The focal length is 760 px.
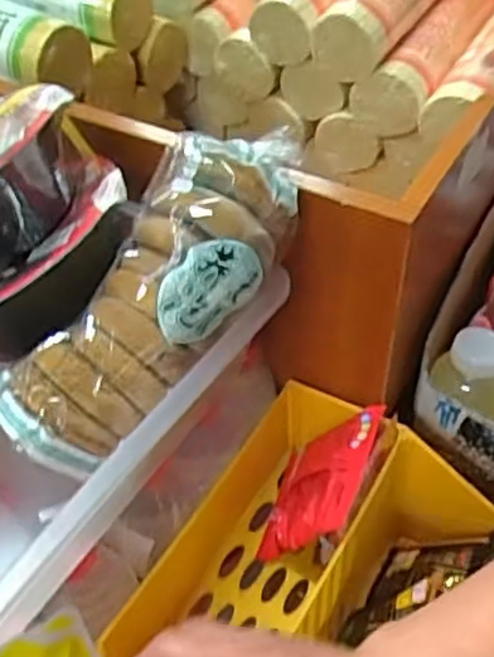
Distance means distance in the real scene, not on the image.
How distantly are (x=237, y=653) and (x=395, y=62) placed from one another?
495 millimetres

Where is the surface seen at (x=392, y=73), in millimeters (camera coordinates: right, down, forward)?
(123, -216, 641)

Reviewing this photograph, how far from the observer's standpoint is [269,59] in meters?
0.690

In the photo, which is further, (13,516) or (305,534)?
(305,534)

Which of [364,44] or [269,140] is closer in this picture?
[269,140]

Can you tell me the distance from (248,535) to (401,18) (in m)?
0.452

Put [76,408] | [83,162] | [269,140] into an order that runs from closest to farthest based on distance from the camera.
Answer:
[76,408] < [269,140] < [83,162]

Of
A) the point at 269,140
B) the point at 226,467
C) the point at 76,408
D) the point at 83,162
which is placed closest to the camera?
the point at 76,408

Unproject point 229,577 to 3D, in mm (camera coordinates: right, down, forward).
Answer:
(-13, 186, 564)

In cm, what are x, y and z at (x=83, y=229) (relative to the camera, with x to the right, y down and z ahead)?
(-9.6, -5.8, 44.4)

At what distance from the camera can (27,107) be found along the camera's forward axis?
46.8 centimetres

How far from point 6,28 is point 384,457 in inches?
17.49

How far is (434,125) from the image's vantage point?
65.0 centimetres

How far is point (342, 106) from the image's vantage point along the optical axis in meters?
0.690

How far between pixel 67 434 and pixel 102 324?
69 mm

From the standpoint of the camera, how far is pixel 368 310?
594 mm

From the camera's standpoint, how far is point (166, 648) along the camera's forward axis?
36.4 centimetres

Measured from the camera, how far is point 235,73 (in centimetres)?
72.2

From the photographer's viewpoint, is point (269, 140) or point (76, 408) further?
point (269, 140)

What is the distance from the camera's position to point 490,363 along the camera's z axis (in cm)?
58.0

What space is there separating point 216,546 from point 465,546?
0.190 metres

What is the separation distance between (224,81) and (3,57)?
0.221 m

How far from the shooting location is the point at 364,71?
648mm
